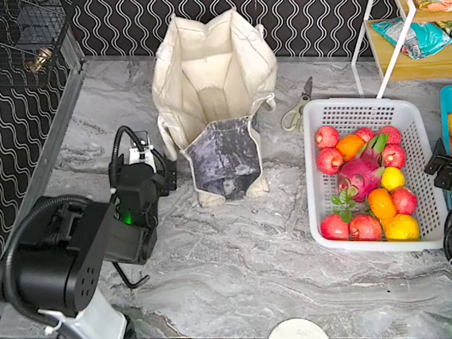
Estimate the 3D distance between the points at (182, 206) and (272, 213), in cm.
19.7
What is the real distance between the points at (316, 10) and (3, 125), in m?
0.780
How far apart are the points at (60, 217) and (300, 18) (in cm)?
81.0
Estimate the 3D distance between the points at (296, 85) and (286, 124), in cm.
13.6
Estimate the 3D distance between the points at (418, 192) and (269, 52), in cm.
43.0
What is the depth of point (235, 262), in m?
0.876
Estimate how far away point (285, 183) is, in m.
0.990
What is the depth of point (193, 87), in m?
1.110
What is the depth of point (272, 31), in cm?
120.7
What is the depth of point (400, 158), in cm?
96.1
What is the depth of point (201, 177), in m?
0.874
